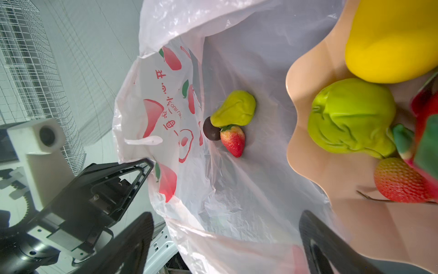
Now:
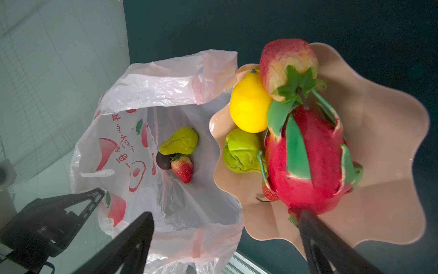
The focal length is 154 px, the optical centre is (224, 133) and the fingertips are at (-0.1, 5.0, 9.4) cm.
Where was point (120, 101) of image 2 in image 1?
[161, 19]
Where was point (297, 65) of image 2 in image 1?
out of view
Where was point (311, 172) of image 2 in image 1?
out of view
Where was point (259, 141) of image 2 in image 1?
[399, 100]
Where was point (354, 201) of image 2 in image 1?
out of view
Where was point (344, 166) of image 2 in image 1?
out of view
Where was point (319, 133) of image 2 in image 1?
out of view
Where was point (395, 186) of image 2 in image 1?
out of view
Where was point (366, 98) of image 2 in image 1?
out of view
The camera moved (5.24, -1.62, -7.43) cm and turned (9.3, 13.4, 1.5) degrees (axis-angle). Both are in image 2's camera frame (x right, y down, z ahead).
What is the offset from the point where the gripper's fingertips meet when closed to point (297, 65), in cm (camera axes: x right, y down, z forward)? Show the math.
In image 1: out of view, so can't triangulate
Depth by eye ≈ 12.6 cm
Right of the camera ≈ 6.0 cm
Down from the camera ≈ -5.2 cm
Offset = (right, down, depth) - fingertips = (6.0, -5.2, 12.6) - (-0.1, 5.0, 9.4) = (6.1, -10.2, 3.2) cm
Is that point where the fingertips would close? no
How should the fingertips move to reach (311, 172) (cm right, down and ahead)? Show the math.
In image 1: out of view, so can't triangulate
Depth by eye ≈ 14.6 cm
Right of the camera ≈ 8.2 cm
Down from the camera ≈ 3.5 cm
Offset = (right, down, depth) - fingertips = (8.2, 3.5, 14.6) - (-0.1, 5.0, 9.4) = (8.3, -1.5, 5.2) cm
Is that point where the fingertips would close? no
